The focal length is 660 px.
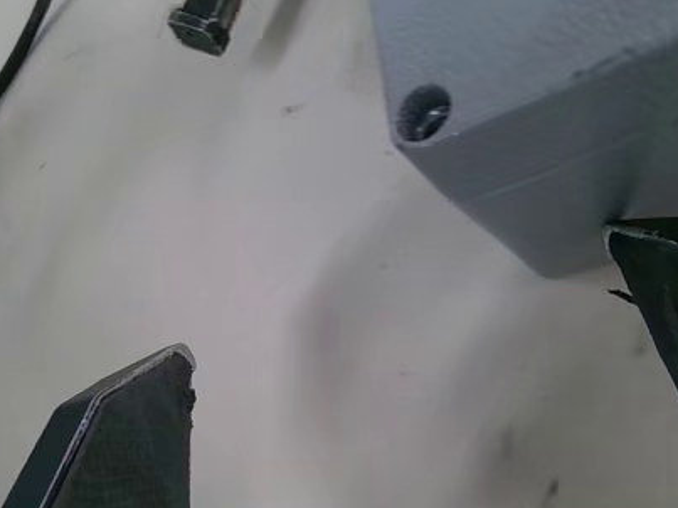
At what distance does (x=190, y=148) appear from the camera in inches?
7.07

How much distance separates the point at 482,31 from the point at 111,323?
12.7 cm

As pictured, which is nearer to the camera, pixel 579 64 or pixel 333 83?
pixel 579 64

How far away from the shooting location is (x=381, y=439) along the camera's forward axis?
0.412 ft

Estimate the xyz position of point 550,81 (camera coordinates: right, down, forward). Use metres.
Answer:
(0.022, -0.018, 0.068)

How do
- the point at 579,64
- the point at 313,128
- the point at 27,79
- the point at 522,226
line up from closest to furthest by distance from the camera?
the point at 579,64 < the point at 522,226 < the point at 313,128 < the point at 27,79

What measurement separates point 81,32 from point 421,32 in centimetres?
18.2

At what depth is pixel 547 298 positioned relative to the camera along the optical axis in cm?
12.3

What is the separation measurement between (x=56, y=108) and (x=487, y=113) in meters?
0.184

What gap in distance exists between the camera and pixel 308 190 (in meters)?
0.158

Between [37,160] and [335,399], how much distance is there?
0.450 feet

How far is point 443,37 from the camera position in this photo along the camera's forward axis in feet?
0.261

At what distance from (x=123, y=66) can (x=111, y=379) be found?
140 millimetres

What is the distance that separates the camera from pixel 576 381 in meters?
0.115

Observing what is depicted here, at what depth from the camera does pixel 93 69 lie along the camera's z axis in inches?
8.51

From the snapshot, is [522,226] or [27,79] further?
[27,79]

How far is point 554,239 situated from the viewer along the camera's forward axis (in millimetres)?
106

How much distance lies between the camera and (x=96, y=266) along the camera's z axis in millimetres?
180

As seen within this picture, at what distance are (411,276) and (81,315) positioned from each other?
0.093 meters

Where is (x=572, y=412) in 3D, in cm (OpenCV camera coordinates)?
(4.1, 2.8, 11.3)

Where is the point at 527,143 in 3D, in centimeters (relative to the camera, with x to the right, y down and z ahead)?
(2.2, -1.3, 7.7)

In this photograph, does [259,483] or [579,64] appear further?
[259,483]

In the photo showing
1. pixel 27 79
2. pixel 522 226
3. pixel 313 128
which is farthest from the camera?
pixel 27 79
